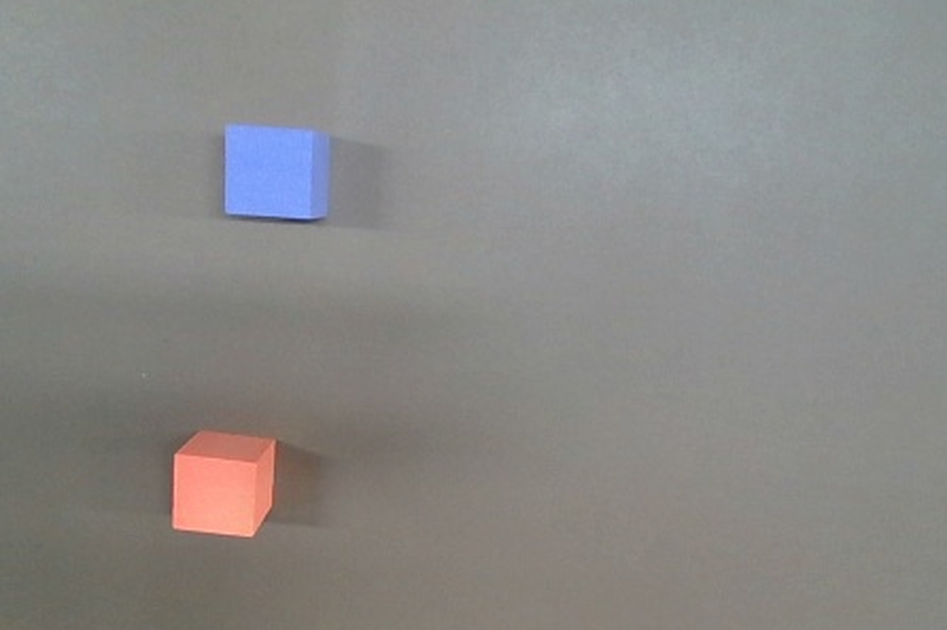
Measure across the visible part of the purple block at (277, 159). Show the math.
Physical size ≈ 6.1 cm
Endpoints: (274, 218), (279, 127)
Size in pixels = √((279 - 274)² + (218 - 127)²) = 91 px
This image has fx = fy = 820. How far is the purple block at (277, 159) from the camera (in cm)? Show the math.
Depth = focal length · physical size / size in pixels = 820 · 6.1 / 91 = 55.0 cm
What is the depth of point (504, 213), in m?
0.620
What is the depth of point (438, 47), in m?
0.593
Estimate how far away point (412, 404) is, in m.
0.658
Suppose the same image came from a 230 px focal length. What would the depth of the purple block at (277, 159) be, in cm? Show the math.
Depth = focal length · physical size / size in pixels = 230 · 6.1 / 91 = 15.4 cm
